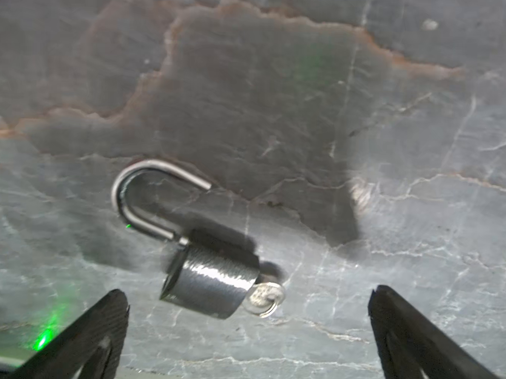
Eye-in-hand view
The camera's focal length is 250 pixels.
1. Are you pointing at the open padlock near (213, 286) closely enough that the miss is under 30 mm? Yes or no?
Yes
